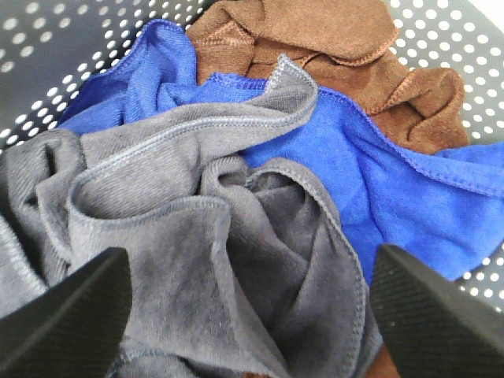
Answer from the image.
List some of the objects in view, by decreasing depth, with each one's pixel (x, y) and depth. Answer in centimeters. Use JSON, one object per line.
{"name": "brown cloth", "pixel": [344, 45], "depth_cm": 24.7}
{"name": "blue cloth", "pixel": [446, 208], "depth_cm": 22.9}
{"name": "gray cloth", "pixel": [237, 269], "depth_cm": 19.8}
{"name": "gray perforated basket", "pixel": [48, 48], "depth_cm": 17.6}

